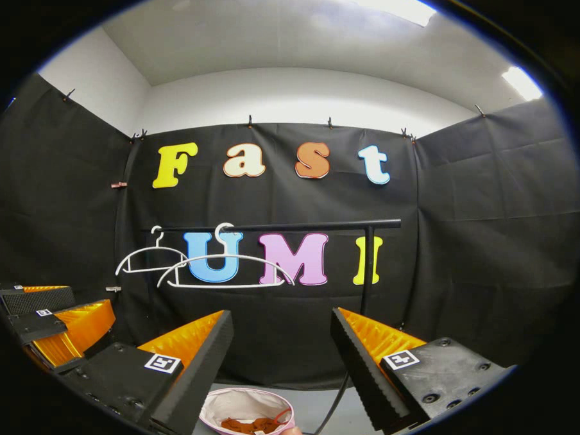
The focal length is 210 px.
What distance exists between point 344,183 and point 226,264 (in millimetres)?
812

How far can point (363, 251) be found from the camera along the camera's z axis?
40.66 inches

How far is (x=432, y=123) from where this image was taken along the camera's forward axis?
1.716 m

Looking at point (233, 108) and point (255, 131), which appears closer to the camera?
point (255, 131)

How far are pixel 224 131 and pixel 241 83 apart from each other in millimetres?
1066

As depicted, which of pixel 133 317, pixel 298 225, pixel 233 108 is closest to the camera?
pixel 298 225

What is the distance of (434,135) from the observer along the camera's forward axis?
1096 millimetres

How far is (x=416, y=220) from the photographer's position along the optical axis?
107.1cm

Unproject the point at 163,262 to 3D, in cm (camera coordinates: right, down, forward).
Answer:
(-72.1, 29.3, 99.0)

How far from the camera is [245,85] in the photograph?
161.7 cm

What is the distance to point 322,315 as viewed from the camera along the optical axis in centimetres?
95.0

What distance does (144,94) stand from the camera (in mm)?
1406

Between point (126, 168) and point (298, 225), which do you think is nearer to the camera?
point (298, 225)

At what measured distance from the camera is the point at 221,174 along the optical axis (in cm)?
107.4

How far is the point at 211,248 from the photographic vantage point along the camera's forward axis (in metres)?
0.981

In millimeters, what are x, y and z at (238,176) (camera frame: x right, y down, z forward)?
(-282, -255, 1081)

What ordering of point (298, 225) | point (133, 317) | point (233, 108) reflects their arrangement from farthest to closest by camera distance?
point (233, 108), point (133, 317), point (298, 225)

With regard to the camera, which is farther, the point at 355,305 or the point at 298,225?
the point at 355,305

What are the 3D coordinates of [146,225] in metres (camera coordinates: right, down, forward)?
(-0.823, 0.048, 0.972)

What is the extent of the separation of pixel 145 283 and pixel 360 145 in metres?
1.651

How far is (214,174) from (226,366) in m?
1.295

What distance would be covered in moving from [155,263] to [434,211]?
1669 mm

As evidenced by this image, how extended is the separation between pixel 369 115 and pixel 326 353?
2.080 meters
